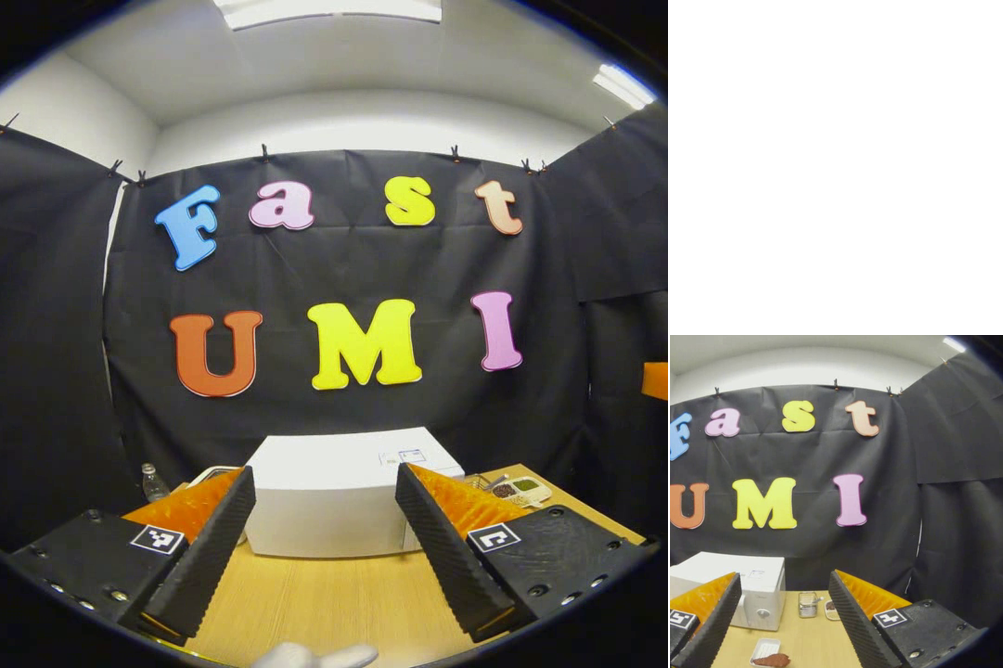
Checking: how far is the microwave oven at (x=763, y=598) from my camera right now?
42.1 centimetres.
Which is the far one, the spot at (x=812, y=488) or the spot at (x=704, y=576)?
The spot at (x=812, y=488).
Need depth of the spot at (x=829, y=634) from the camera.
48.5 centimetres.
Measure how far the microwave oven at (x=763, y=598) and the spot at (x=812, y=488) are from each other.
68.6 centimetres.
Estimate depth: the spot at (x=876, y=493).
100.9 centimetres.
